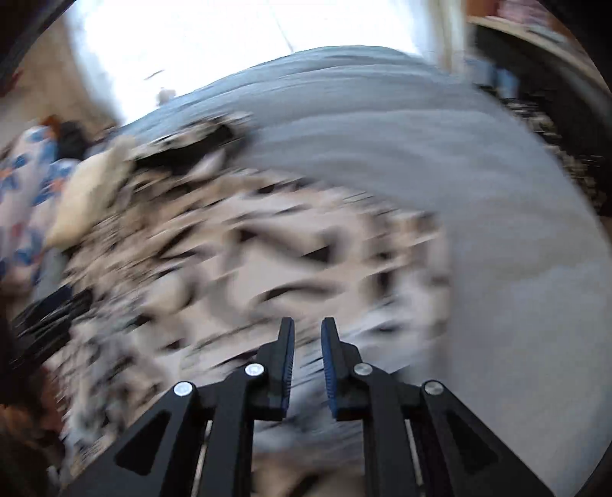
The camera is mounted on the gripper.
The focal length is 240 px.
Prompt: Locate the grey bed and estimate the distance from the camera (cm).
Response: x=459, y=183, 22.2cm

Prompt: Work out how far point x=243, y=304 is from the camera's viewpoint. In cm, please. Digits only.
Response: 19.4

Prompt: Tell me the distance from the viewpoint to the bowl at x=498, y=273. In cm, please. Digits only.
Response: No bowl in view

